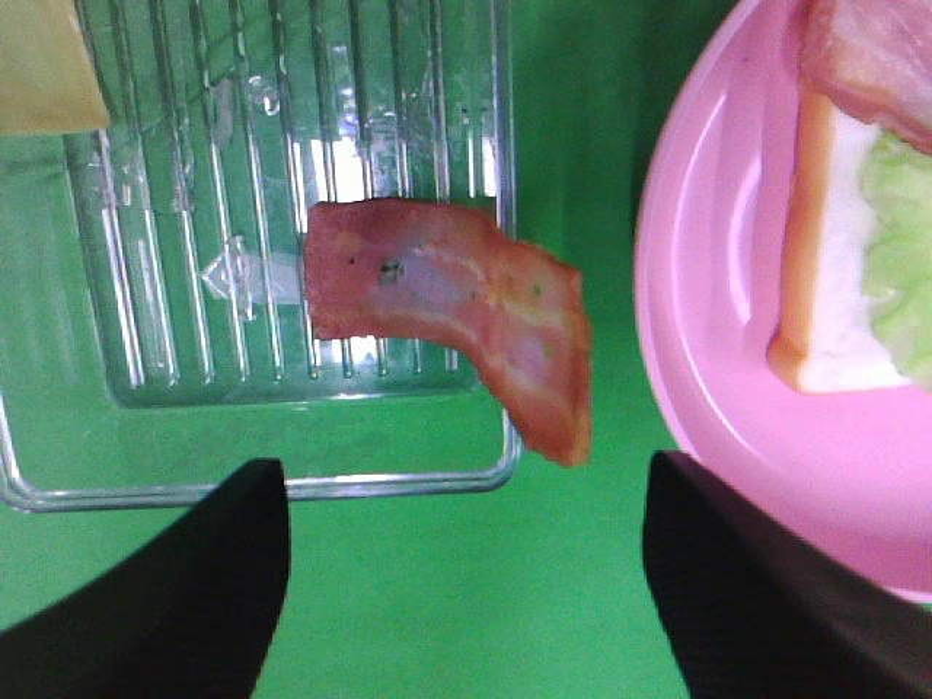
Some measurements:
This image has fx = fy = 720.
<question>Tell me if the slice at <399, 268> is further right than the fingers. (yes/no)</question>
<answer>no</answer>
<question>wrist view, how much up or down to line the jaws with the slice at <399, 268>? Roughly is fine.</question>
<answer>1 cm up.</answer>
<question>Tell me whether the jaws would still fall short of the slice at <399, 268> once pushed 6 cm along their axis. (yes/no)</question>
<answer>yes</answer>
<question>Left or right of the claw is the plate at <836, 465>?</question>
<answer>Right, I think.</answer>
